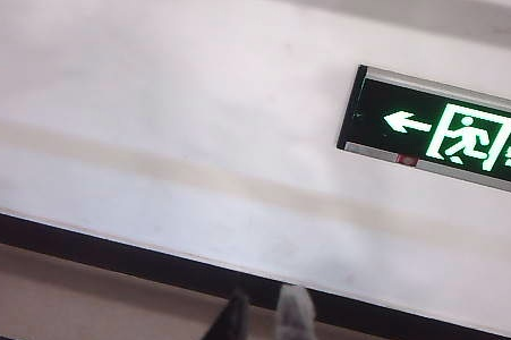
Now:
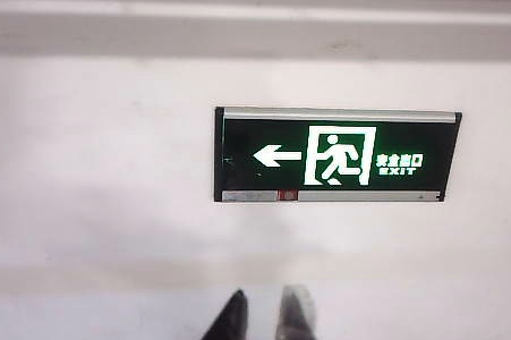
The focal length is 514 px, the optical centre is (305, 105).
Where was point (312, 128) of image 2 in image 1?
[449, 106]
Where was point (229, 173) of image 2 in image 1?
[357, 128]
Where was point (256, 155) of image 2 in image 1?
[386, 118]
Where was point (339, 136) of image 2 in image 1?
[474, 119]
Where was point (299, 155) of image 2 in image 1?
[428, 128]
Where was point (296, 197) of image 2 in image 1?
[414, 164]
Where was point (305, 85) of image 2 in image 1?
[454, 63]
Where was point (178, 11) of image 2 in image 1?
out of view
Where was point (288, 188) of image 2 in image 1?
[409, 154]
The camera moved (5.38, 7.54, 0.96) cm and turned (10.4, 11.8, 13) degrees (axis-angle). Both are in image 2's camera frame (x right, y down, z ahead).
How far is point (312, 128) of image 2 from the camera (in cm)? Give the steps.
Match in image 1: (449, 106)
Lens distortion: small
Corrected for the turn = (449, 106) rotated by (-10.4, -11.8, -13) degrees = (348, 178)
Parallax in y = 178 - 128 = 50 px
Pixels from centre = 178 - 105 = 73 px
Depth = (focal length * move down - pixels from centre * move ahead) / parallax = (514 * 7.54 - 73 * 0.96) / 50 = (3875.56 - 70.08) / 50 = 3805.48 / 50 = 76.1 cm
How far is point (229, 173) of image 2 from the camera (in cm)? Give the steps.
Match in image 1: (357, 128)
Lens distortion: small
Corrected for the turn = (357, 128) rotated by (-10.4, -11.8, -13) degrees = (266, 222)
Parallax in y = 222 - 173 = 49 px
Pixels from centre = 222 - 105 = 117 px
Depth = (focal length * move down - pixels from centre * move ahead) / parallax = (514 * 7.54 - 117 * 0.96) / 49 = (3875.56 - 112.32) / 49 = 3763.24 / 49 = 76.8 cm
